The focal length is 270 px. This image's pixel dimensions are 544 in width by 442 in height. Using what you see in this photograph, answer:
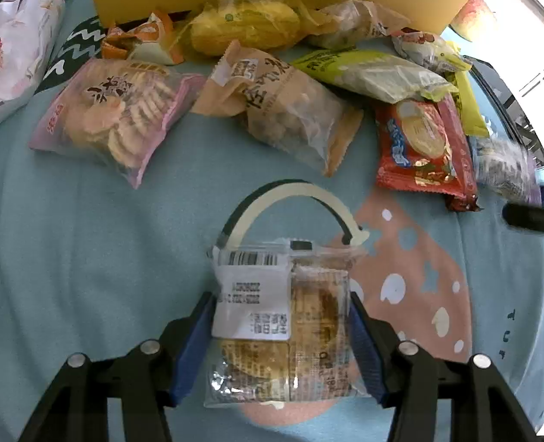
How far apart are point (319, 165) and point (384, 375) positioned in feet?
0.345

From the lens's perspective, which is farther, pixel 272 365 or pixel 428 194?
pixel 428 194

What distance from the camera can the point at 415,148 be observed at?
128 mm

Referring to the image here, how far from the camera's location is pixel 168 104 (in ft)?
0.412

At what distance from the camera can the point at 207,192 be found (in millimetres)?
130

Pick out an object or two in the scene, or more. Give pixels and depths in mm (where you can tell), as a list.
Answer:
- white patterned bag (7, 49)
- pink biscuit bag (115, 114): 118 mm
- red packet (421, 144): 128 mm
- light blue cloth (63, 256): 111 mm
- tan bag (283, 105): 123 mm
- clear cracker packet (281, 325)

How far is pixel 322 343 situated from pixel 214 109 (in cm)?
12.0

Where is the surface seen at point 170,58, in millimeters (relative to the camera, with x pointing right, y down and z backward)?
(-68, -110, -146)

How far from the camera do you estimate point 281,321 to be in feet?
0.329

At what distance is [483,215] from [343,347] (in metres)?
0.139

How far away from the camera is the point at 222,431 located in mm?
97

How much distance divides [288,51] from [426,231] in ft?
0.498

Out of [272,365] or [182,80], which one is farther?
[182,80]

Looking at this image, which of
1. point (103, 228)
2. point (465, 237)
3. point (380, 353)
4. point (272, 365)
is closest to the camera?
point (380, 353)

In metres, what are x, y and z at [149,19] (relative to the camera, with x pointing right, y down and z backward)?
(-0.093, -0.152, -0.142)

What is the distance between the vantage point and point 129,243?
0.118 m

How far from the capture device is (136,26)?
0.481 feet

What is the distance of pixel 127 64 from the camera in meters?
0.130
